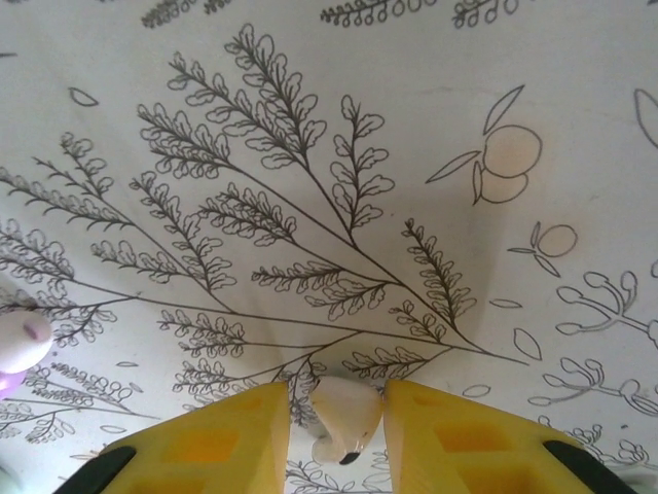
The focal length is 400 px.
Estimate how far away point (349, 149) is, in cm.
6.6
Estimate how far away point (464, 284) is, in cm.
7.9
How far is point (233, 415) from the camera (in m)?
0.07
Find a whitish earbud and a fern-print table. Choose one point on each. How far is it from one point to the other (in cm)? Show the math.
Whitish earbud: at (346, 421), depth ≈ 8.8 cm
Fern-print table: at (308, 154), depth ≈ 6.6 cm
Gap in the image plane ≈ 5.4 cm
Depth gap = 8.8 - 6.6 = 2.2 cm
Straight-line distance = sqrt(gap in the image plane^2 + depth gap^2) = sqrt(5.4^2 + 2.2^2) = 5.8 cm
